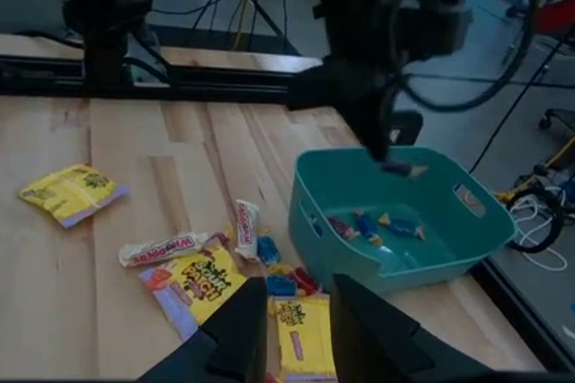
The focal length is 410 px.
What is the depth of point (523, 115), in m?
3.037
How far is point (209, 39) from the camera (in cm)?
272.9
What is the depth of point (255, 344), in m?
0.074
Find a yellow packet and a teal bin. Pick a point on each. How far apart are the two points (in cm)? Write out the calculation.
Yellow packet: pixel (75, 190), depth: about 40.2 cm
Teal bin: pixel (440, 200), depth: about 47.2 cm
Gap across the image: about 39.0 cm
Depth gap = 47.2 - 40.2 = 7.0 cm
Straight-line distance = sqrt(gap across the image^2 + depth gap^2) = sqrt(39.0^2 + 7.0^2) = 39.6 cm
